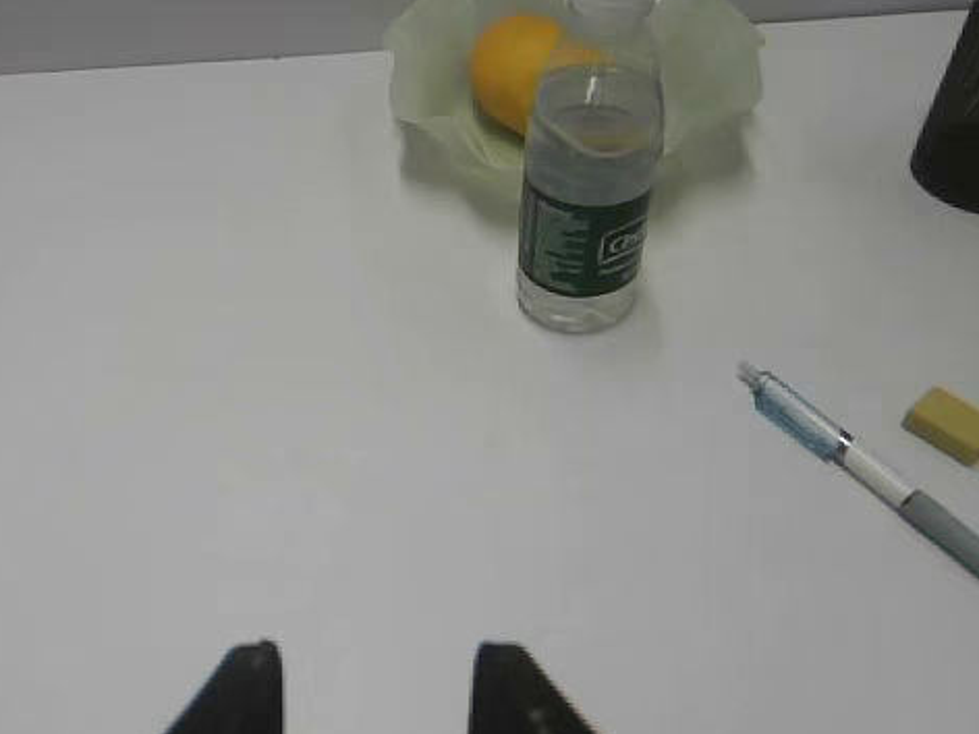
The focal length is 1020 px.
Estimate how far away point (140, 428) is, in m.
0.48
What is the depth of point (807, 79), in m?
0.64
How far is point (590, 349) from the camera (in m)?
0.49
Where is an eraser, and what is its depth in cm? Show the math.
Position in the image: (953, 421)
Opposite edges: (939, 448), (967, 402)
Size in the image = sqrt((967 - 939)^2 + (448 - 402)^2) = 54 px
Actual size: about 2.4 cm
Distance = focal length * actual size / size in the image = 1020 * 2.4 / 54 = 45.3 cm
